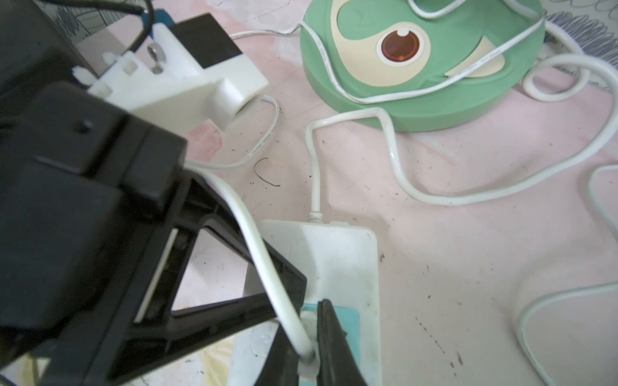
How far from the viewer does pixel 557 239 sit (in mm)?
153

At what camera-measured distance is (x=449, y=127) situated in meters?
0.184

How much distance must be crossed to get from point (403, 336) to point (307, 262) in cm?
7.7

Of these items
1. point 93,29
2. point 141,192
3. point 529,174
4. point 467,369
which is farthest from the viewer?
point 93,29

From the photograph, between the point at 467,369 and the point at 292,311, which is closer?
the point at 292,311

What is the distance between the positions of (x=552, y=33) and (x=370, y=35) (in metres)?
0.180

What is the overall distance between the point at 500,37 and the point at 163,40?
24.7 centimetres

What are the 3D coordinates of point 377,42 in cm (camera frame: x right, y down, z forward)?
(6.4, -12.3, 19.3)

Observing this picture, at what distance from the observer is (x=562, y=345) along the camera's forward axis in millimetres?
130

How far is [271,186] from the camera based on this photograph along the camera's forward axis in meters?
0.182

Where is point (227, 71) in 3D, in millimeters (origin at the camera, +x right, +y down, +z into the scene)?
(-39, -55, 107)

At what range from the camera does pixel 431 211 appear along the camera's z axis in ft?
0.545

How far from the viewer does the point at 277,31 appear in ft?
0.848

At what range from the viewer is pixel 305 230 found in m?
0.136

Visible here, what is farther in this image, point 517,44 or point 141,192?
point 517,44

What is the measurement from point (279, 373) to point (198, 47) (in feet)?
0.422

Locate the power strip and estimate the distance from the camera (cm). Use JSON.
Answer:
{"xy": [348, 261], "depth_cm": 12.7}

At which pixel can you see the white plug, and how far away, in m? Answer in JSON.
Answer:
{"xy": [306, 365], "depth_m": 0.070}

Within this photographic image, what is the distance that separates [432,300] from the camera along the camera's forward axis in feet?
0.471
